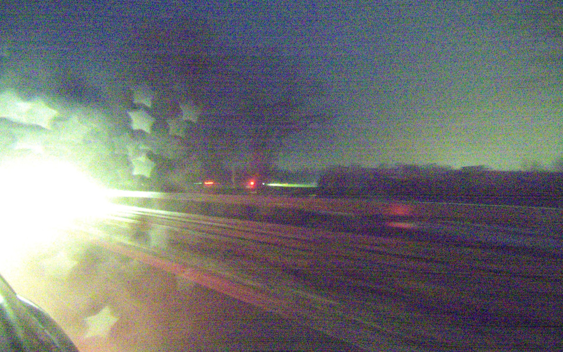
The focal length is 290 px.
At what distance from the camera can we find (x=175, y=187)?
139 ft

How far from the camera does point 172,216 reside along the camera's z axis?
55.9 ft

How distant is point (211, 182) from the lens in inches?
1822

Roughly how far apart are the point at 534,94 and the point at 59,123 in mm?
38134

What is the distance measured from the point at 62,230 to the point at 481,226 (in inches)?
398

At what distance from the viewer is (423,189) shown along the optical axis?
67989 mm

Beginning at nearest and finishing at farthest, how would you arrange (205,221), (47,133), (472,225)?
1. (472,225)
2. (205,221)
3. (47,133)

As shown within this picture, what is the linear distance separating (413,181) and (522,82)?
80.5 meters

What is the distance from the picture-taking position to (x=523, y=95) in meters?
5.52

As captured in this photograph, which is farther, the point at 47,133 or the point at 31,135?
the point at 47,133

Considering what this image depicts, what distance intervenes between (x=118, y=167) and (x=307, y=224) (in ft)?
75.2

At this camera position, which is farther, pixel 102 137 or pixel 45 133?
pixel 102 137

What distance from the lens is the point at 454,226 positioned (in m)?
3.22

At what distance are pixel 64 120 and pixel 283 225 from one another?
92.9ft

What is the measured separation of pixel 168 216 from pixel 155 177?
19.6 m

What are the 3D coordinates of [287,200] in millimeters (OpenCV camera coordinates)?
(164, 394, 4608)

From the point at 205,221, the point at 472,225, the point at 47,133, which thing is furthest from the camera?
the point at 47,133

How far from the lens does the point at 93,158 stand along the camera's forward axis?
27.0 m

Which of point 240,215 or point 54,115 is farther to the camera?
point 54,115

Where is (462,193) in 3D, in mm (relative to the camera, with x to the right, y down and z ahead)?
(36358, 3597, 57432)

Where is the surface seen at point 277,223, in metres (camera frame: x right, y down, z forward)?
(0.03, 2.95, 18.18)

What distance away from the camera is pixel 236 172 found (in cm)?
7972

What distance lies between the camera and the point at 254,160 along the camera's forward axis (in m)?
18.6
